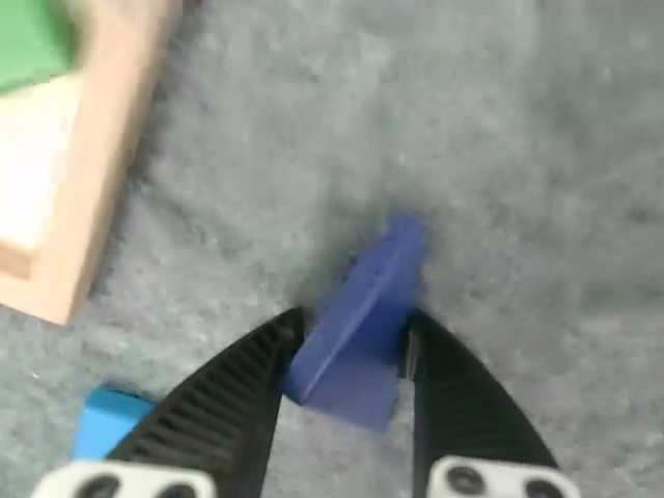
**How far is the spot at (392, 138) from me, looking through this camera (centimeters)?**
about 9.6 centimeters

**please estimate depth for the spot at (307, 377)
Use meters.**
about 0.099 meters

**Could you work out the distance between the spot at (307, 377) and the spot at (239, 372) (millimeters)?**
about 14 millimeters

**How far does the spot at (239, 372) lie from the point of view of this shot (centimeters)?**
about 10.0 centimeters

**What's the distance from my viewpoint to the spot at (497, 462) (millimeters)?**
about 77 millimeters

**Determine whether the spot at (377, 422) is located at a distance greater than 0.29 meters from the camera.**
no

